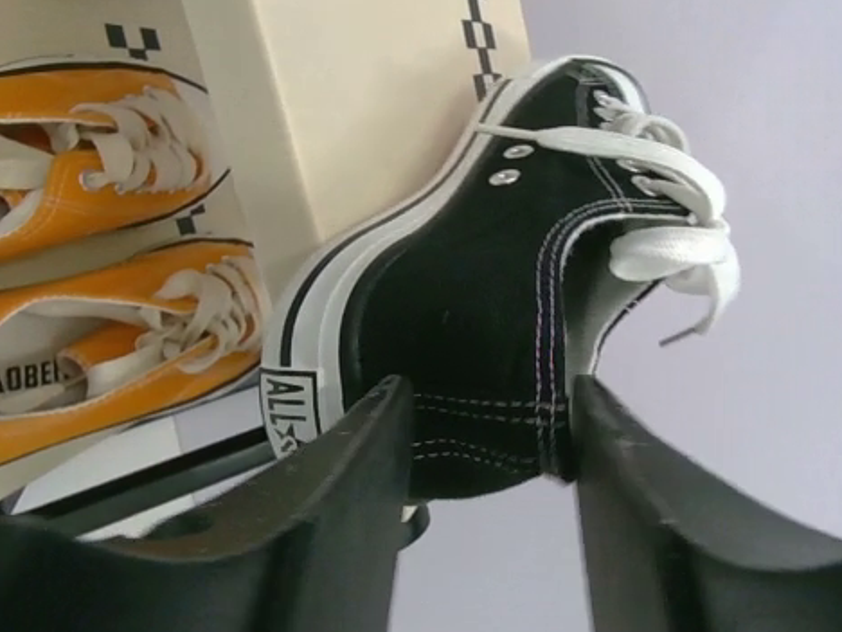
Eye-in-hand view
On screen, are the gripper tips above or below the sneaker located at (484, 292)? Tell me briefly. The gripper tips appear below the sneaker located at (484, 292) in the picture.
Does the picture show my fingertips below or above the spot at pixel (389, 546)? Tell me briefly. In the picture, the fingertips are above the spot at pixel (389, 546).
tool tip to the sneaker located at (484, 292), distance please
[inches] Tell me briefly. Distance is 0.8 in.
